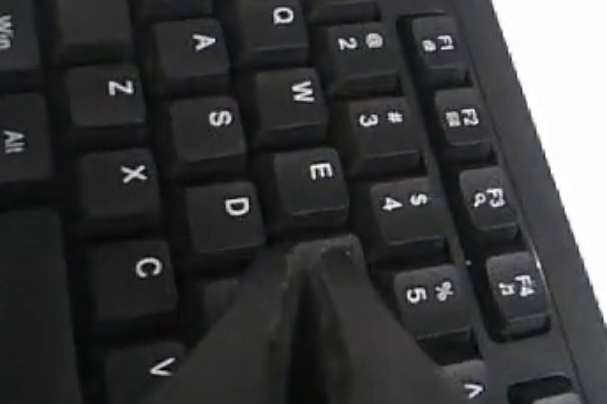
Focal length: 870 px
Which way is the keyboard located at (126, 85) from the hand, and how far along each of the hand's axes?
(A) left: 3.4 cm / up: 1.8 cm / forward: 6.5 cm
(B) right: 3.4 cm / up: 1.8 cm / forward: 6.5 cm
=> (A) left: 3.4 cm / up: 1.8 cm / forward: 6.5 cm
